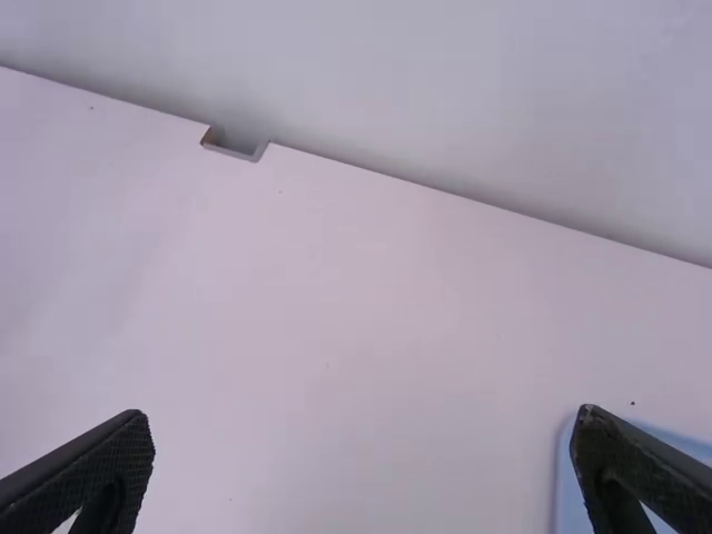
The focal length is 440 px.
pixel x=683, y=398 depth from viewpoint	0.359 m
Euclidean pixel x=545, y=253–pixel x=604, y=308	0.072 m
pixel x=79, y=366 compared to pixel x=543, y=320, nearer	Pixel x=79, y=366
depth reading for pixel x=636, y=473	0.073 m
